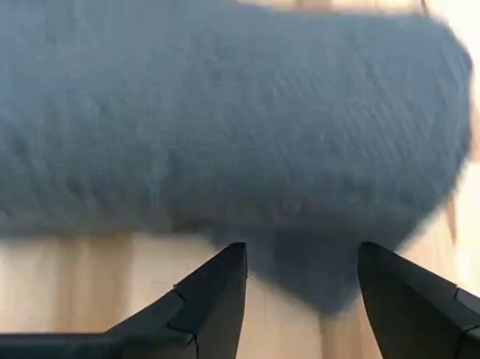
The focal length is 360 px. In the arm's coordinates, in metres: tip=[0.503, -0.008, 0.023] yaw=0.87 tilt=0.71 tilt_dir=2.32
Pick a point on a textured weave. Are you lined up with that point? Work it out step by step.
Textured weave: pixel (233, 121)
Spot straight below the gripper: (303, 263)
Error right in the picture ≈ -0.024 m
Error up in the picture ≈ 0.025 m
Picture right, in the arm's axes = (cos(yaw), sin(yaw)) = (cos(0.87), sin(0.87)) = (0.645, 0.764)
Picture up, in the arm's axes = (-sin(yaw), cos(yaw)) = (-0.764, 0.645)
Move = error right × picture right + error up × picture up = -0.024 × (0.645, 0.764) + 0.025 × (-0.764, 0.645) = (-0.035, -0.002) m
Target = tip + move = (0.503, -0.008) + (-0.035, -0.002) = (0.468, -0.010) m
Distance to move = √((-0.035)² + (-0.002)²) = 0.035 m
Lined up (within 0.02 m)? 0.035 ≥ 0.02, so no
